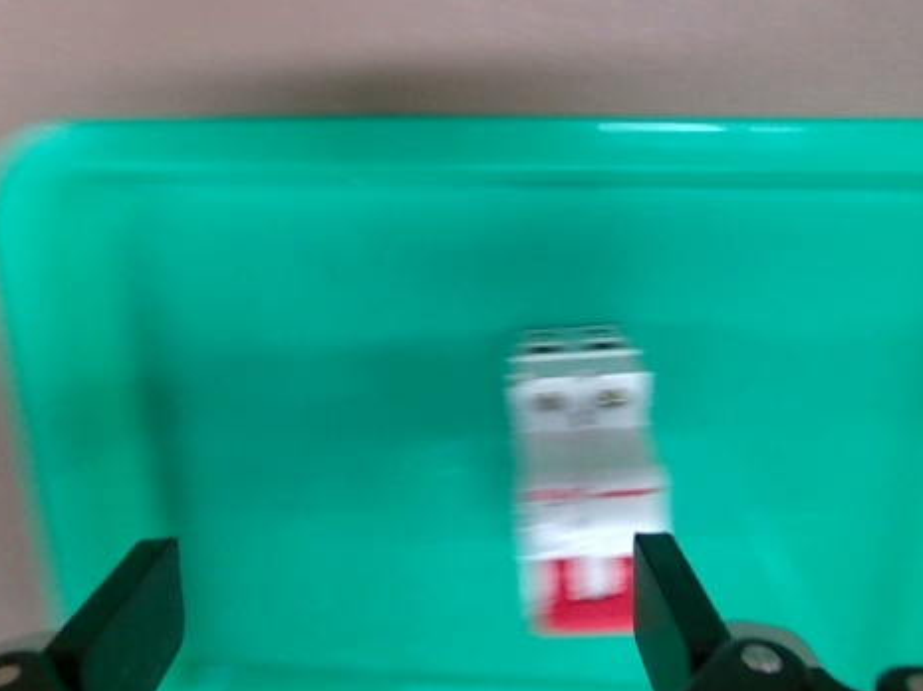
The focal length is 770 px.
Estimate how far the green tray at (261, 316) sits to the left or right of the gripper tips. Probably 5.3 cm to the left.
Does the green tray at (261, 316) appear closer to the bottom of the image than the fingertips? No.
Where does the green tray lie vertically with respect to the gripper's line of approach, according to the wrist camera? Nudge it 3.3 cm up.
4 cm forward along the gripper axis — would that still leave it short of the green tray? Yes.
